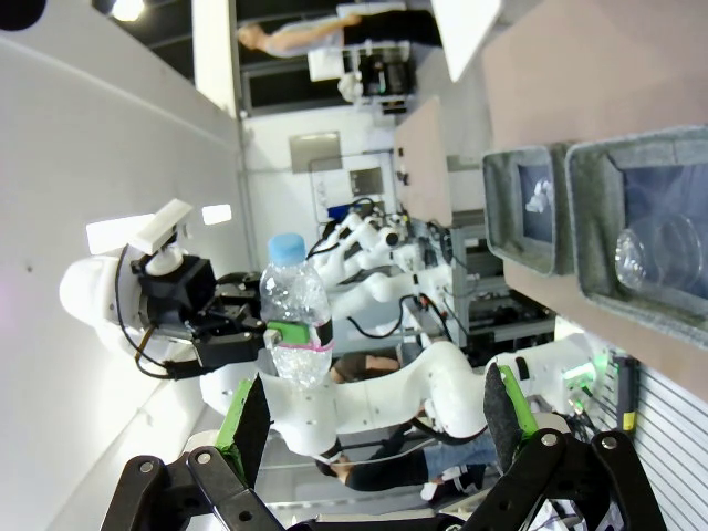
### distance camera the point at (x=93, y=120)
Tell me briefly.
Somewhere near 1.96 m.

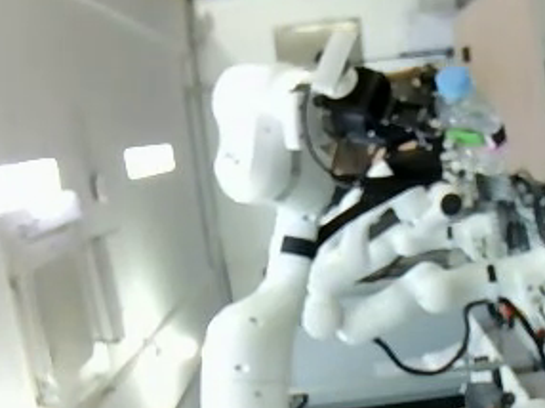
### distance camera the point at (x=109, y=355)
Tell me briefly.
Somewhere near 3.37 m.

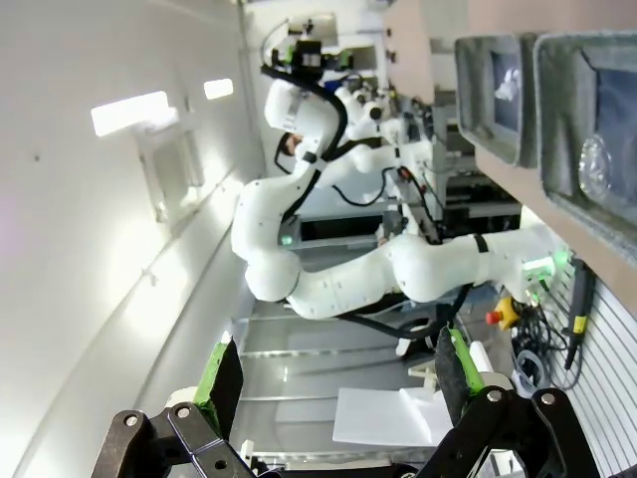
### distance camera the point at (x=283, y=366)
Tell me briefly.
Somewhere near 3.60 m.

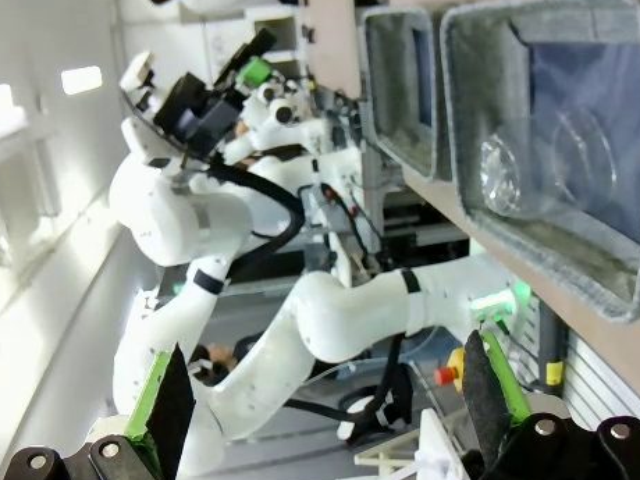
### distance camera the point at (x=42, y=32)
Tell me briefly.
Somewhere near 3.13 m.

